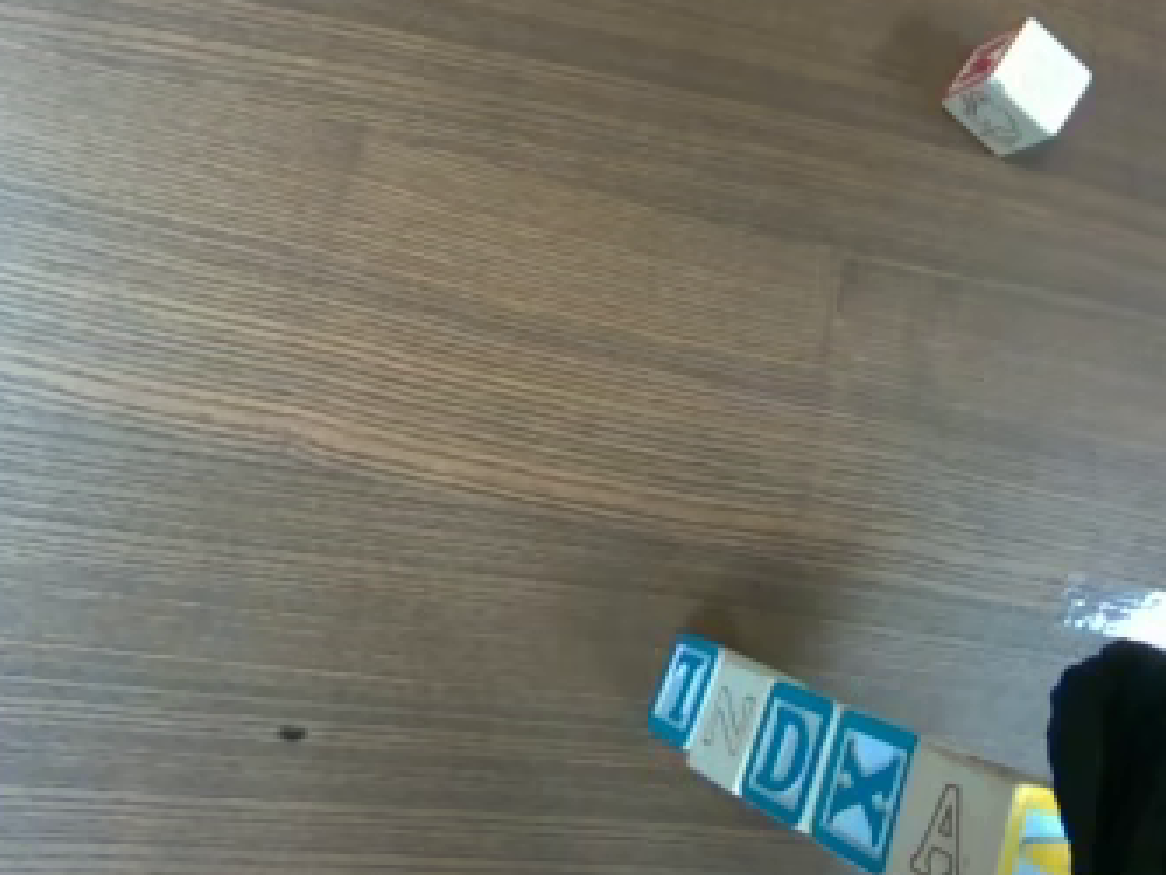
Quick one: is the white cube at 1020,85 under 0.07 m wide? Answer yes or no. Yes.
